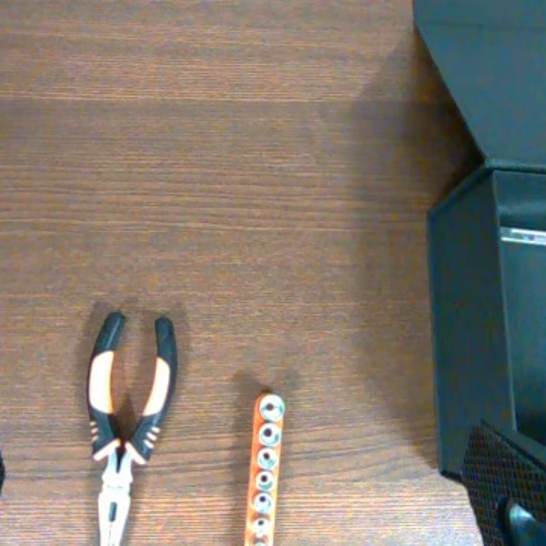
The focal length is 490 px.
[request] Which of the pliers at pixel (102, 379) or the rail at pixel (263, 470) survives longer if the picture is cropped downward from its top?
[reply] the rail
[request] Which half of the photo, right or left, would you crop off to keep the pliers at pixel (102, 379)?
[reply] right
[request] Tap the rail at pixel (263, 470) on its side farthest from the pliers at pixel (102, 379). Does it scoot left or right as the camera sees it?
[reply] left
